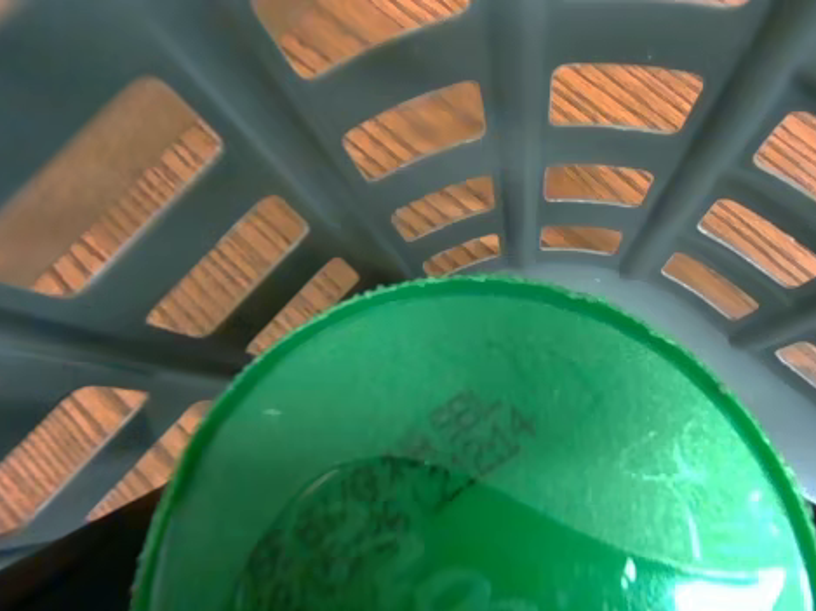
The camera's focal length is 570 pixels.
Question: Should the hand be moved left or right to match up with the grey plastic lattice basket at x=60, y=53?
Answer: left

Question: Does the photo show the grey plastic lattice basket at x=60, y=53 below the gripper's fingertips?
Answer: no

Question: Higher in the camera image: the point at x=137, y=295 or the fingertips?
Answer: the point at x=137, y=295

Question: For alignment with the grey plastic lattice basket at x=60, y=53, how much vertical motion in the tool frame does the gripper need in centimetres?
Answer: 7.1 cm up

